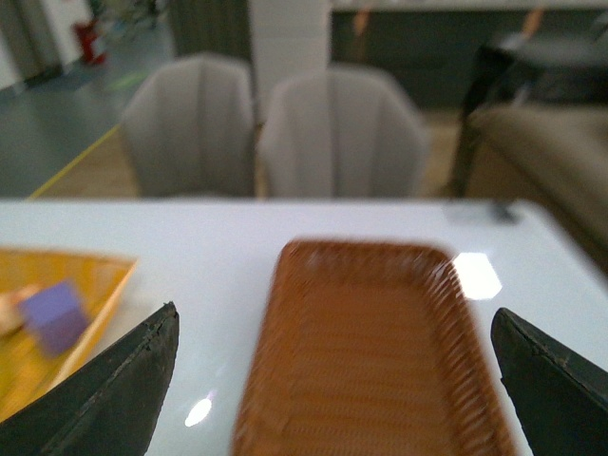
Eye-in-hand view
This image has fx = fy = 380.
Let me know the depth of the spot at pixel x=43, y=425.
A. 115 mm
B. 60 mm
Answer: B
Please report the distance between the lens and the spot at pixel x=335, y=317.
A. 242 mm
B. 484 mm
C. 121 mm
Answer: B
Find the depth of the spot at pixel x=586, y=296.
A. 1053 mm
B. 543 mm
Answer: B
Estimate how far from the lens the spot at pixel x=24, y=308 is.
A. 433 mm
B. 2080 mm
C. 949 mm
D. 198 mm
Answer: A
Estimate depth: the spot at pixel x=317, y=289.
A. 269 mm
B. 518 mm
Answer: B
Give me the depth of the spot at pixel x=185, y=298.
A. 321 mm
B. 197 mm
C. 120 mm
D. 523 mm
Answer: D
